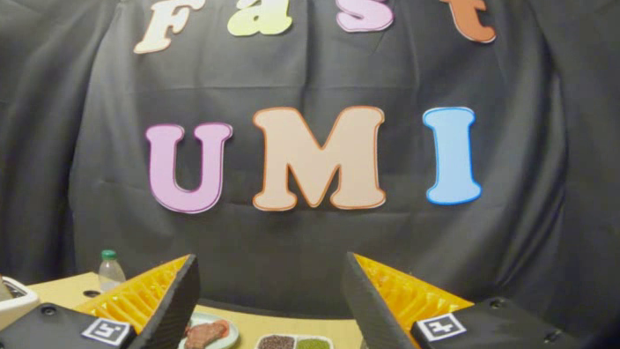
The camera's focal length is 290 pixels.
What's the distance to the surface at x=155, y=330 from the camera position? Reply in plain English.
The estimated depth of the surface at x=155, y=330 from the camera is 7.3 cm.

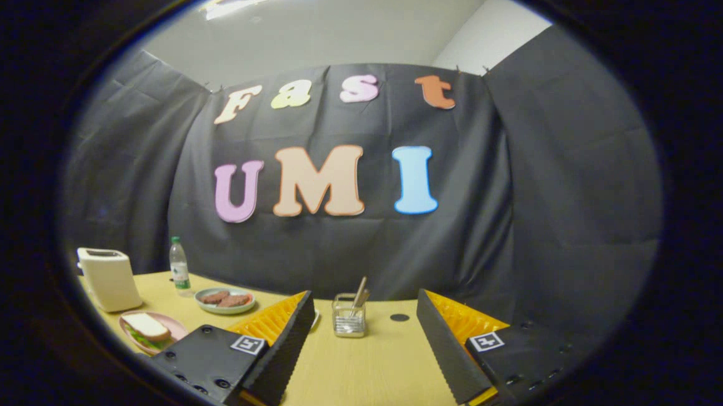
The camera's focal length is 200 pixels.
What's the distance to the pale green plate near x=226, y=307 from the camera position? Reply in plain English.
The estimated depth of the pale green plate near x=226, y=307 from the camera is 39.7 cm.

